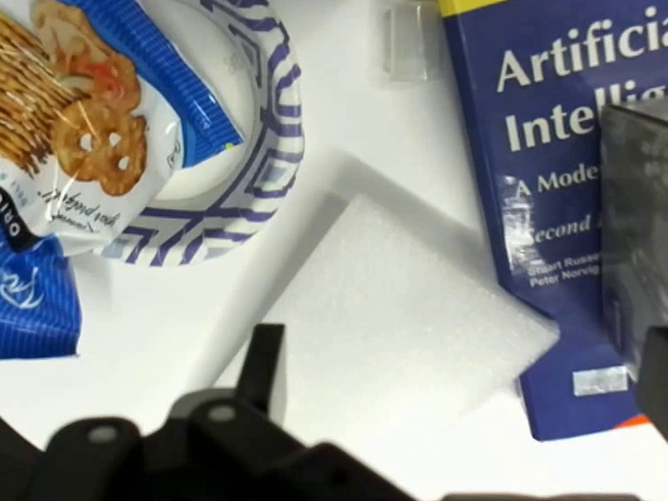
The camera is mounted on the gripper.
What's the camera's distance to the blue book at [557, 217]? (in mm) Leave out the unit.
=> 293
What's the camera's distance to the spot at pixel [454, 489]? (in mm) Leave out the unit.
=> 401
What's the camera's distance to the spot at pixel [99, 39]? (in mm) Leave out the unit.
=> 275
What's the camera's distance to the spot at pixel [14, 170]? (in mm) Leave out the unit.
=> 278
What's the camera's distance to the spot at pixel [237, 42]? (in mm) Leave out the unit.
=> 313
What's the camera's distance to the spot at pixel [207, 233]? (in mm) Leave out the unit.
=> 320
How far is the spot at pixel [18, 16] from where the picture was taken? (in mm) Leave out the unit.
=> 255
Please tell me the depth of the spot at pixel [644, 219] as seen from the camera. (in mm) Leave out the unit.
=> 232
